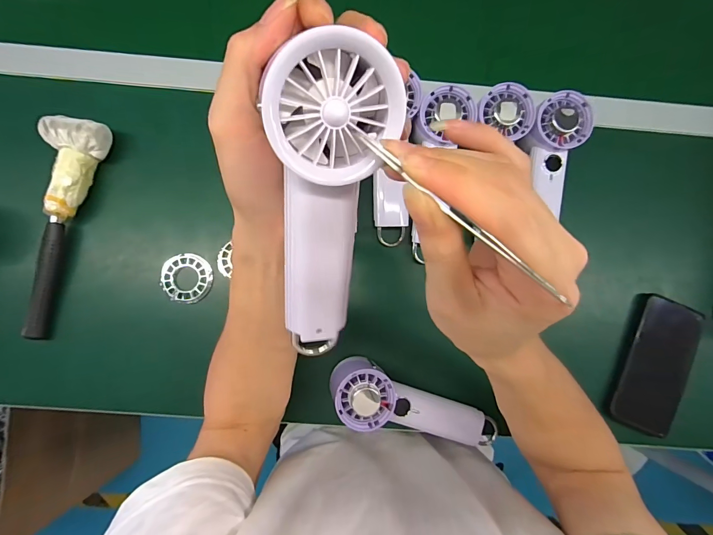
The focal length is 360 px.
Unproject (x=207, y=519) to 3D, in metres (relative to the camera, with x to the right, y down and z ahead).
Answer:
(-0.099, 0.167, 0.237)

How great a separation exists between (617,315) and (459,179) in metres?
0.439

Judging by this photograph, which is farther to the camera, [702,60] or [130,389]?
[702,60]

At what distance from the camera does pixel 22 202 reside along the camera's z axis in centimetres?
43.6

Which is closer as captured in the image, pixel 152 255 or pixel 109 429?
pixel 152 255

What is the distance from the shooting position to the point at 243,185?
0.193 meters

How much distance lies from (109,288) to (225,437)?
0.257 metres

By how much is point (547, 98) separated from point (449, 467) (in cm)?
41.5

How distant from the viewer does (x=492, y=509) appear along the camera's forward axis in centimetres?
30.2

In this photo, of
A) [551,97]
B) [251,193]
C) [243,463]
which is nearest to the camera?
[251,193]

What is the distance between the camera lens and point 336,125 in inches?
6.29

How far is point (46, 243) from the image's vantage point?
1.352 feet

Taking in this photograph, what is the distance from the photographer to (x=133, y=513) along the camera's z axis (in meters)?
0.262

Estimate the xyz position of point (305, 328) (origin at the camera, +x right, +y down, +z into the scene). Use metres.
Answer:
(-0.033, 0.039, 0.230)

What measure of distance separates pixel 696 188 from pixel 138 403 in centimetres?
76.0

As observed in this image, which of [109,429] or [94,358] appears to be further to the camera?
[109,429]

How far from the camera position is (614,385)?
17.19 inches

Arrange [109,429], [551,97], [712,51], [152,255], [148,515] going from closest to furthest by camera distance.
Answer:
[148,515], [551,97], [152,255], [712,51], [109,429]

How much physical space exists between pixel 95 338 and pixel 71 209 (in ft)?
0.504

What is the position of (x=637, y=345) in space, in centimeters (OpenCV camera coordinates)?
(34.4, 9.5, 43.8)

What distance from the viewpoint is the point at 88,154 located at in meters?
0.412

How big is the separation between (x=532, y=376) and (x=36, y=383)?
518mm

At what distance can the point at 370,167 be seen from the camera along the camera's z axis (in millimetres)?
169
